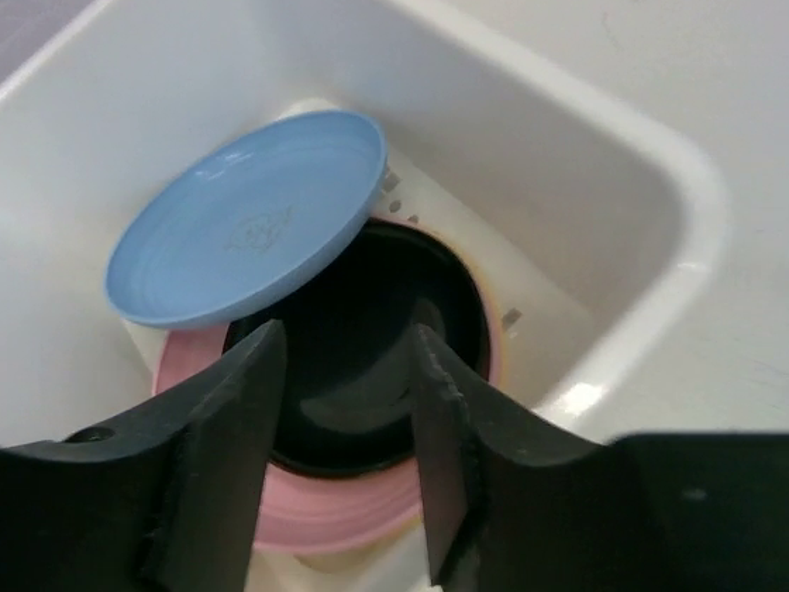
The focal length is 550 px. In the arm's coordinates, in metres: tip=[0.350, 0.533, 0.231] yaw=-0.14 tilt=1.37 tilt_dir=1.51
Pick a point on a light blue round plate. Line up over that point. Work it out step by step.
Light blue round plate: at (248, 220)
Spot straight below the gripper: (471, 455)
Error right in the picture ≈ -0.121 m
Error up in the picture ≈ 0.140 m
Picture right, in the arm's axes = (cos(yaw), sin(yaw)) = (cos(-0.14), sin(-0.14)) = (0.990, -0.140)
Picture up, in the arm's axes = (-sin(yaw), cos(yaw)) = (0.140, 0.990)
Move = error right × picture right + error up × picture up = -0.121 × (0.990, -0.140) + 0.140 × (0.140, 0.990) = (-0.100, 0.156) m
Target = tip + move = (0.350, 0.533) + (-0.100, 0.156) = (0.250, 0.689) m
Distance to move = √((-0.100)² + 0.156²) = 0.185 m
Lined up already (within 0.02 m)? 0.185 ≥ 0.02, so no
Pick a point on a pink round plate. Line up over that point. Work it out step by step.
Pink round plate: at (347, 509)
Spot straight below the gripper: (471, 455)
Error right in the picture ≈ -0.051 m
Error up in the picture ≈ -0.032 m
Picture right, in the arm's axes = (cos(yaw), sin(yaw)) = (cos(-0.14), sin(-0.14)) = (0.990, -0.140)
Picture up, in the arm's axes = (-sin(yaw), cos(yaw)) = (0.140, 0.990)
Move = error right × picture right + error up × picture up = -0.051 × (0.990, -0.140) + (-0.032) × (0.140, 0.990) = (-0.055, -0.025) m
Target = tip + move = (0.350, 0.533) + (-0.055, -0.025) = (0.295, 0.508) m
Distance to move = √((-0.055)² + (-0.025)²) = 0.060 m
Lined up already (within 0.02 m)? 0.060 ≥ 0.02, so no
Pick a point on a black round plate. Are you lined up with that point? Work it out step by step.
Black round plate: at (396, 284)
Spot straight below the gripper: (471, 455)
Error right in the picture ≈ -0.025 m
Error up in the picture ≈ 0.085 m
Picture right, in the arm's axes = (cos(yaw), sin(yaw)) = (cos(-0.14), sin(-0.14)) = (0.990, -0.140)
Picture up, in the arm's axes = (-sin(yaw), cos(yaw)) = (0.140, 0.990)
Move = error right × picture right + error up × picture up = -0.025 × (0.990, -0.140) + 0.085 × (0.140, 0.990) = (-0.013, 0.088) m
Target = tip + move = (0.350, 0.533) + (-0.013, 0.088) = (0.337, 0.621) m
Distance to move = √((-0.013)² + 0.088²) = 0.089 m
Lined up (within 0.02 m)? 0.089 ≥ 0.02, so no
